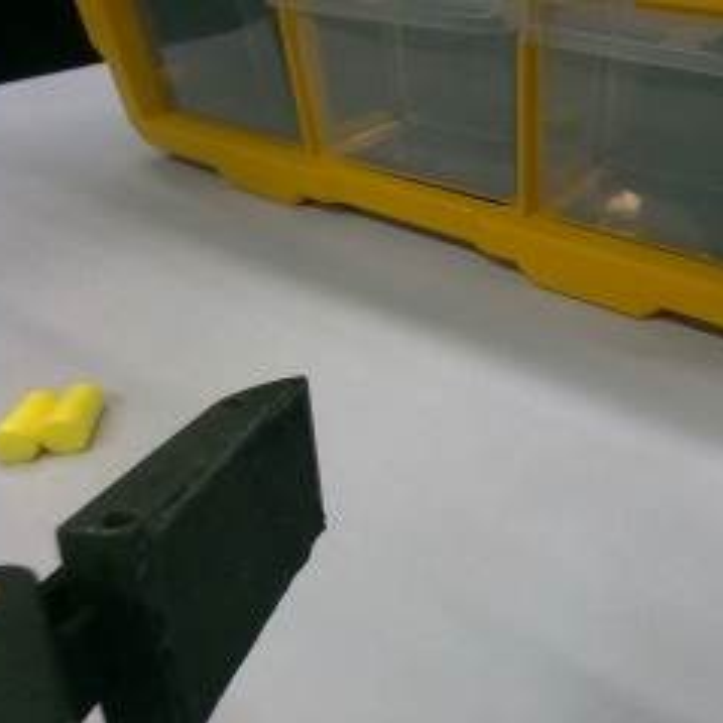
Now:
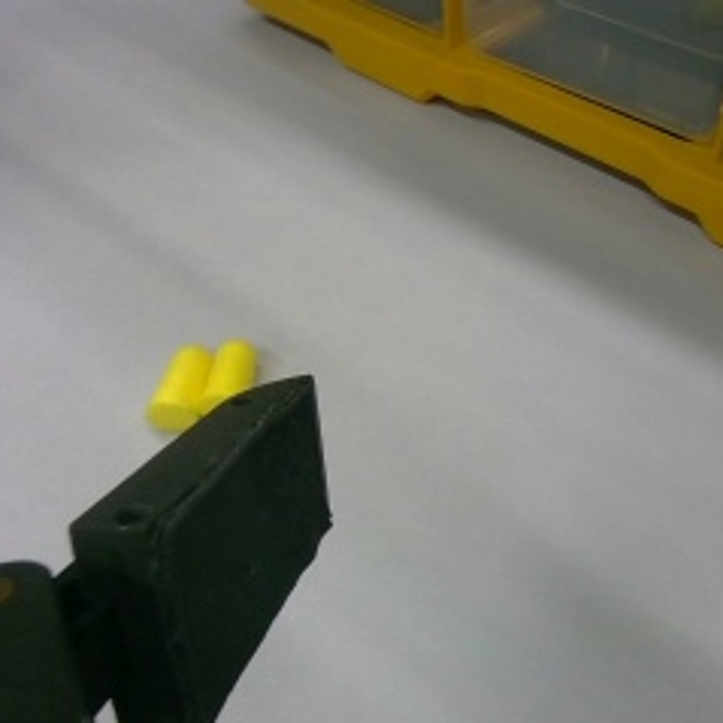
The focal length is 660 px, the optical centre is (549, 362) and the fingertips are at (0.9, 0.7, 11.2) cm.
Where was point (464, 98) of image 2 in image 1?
[325, 195]
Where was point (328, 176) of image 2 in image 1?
[199, 264]
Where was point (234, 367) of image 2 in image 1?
[77, 401]
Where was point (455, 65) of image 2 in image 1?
[314, 169]
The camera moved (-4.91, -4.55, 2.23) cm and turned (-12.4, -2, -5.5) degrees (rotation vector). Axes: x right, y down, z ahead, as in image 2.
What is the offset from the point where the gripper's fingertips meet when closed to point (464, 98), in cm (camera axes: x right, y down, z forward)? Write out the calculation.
Match in image 1: (325, 195)
Lens distortion: small
Corrected for the turn = (325, 195) rotated by (12.4, 2, 5.5) degrees = (358, 13)
Parallax in x = 358 - 464 = -106 px
Pixels from centre = 358 - 549 = -191 px
Depth = (focal length · move right - pixels from centre · move ahead) / parallax = (660 · (-4.91) - (-191) · 2.23) / (-106) = (-3240.6 - (-425.93)) / (-106) = -2814.67 / (-106) = 26.6 cm
Right of the camera = (x - centre x) · depth / focal length = (464 - 549) · 26.6 / 660 = -3.4 cm
Down from the camera = (y - centre y) · depth / focal length = (98 - 362) · 26.6 / 660 = -10.6 cm
From the fingertips = (right, down, depth) - fingertips = (-3.4, -10.6, 26.6) - (0.9, 0.7, 11.2) = (-4.3, -11.3, 15.4) cm
Between the fingers? no
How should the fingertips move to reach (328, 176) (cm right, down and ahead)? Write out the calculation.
Match in image 1: (199, 264)
Lens distortion: small
Corrected for the turn = (199, 264) rotated by (12.4, 2, 5.5) degrees = (225, 80)
Parallax in x = 225 - 328 = -103 px
Pixels from centre = 225 - 549 = -324 px
Depth = (focal length · move right - pixels from centre · move ahead) / parallax = (660 · (-4.91) - (-324) · 2.23) / (-103) = (-3240.6 - (-722.52)) / (-103) = -2518.08 / (-103) = 24.4 cm
Right of the camera = (x - centre x) · depth / focal length = (328 - 549) · 24.4 / 660 = -8.2 cm
Down from the camera = (y - centre y) · depth / focal length = (176 - 362) · 24.4 / 660 = -6.9 cm
From the fingertips = (right, down, depth) - fingertips = (-8.2, -6.9, 24.4) - (0.9, 0.7, 11.2) = (-9.1, -7.6, 13.2) cm
Between the fingers? no
